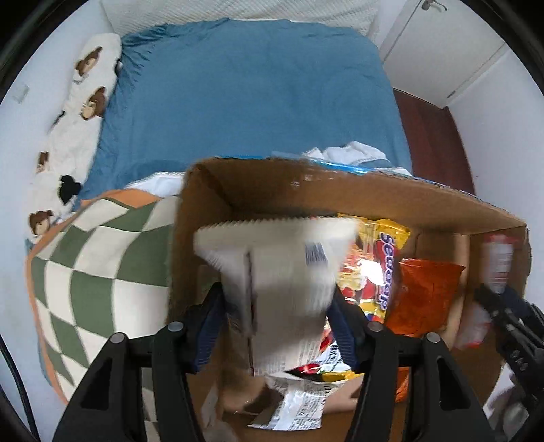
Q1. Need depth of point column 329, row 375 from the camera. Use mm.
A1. Depth: 160 millimetres.

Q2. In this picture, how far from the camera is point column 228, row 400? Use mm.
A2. Roughly 174 millimetres from the viewpoint.

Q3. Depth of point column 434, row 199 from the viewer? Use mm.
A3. It's about 106 millimetres away.

